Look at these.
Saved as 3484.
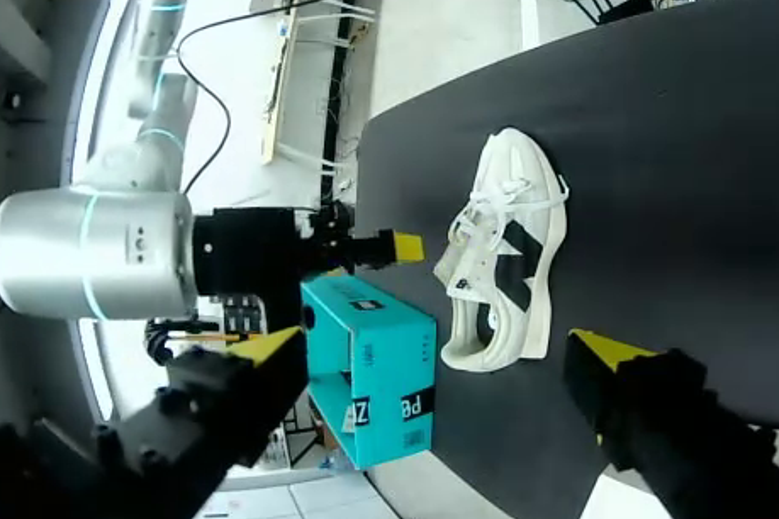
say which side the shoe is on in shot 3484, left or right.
right

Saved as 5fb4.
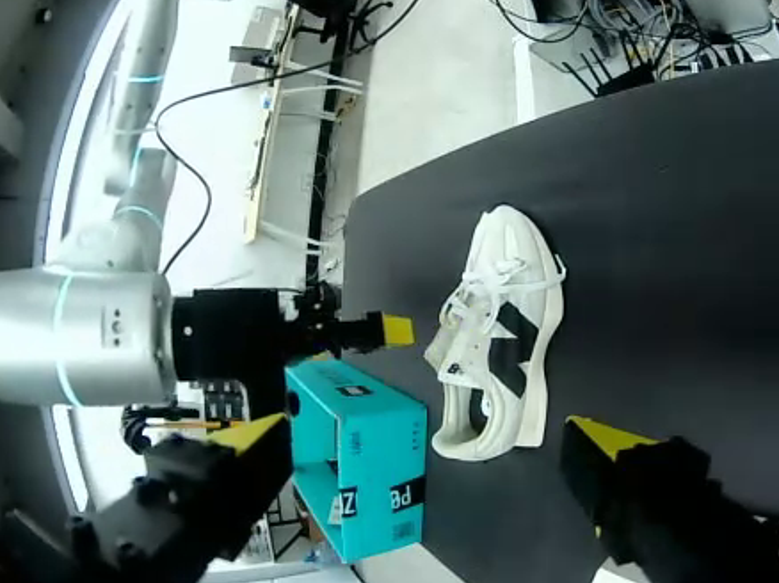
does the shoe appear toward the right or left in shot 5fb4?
right

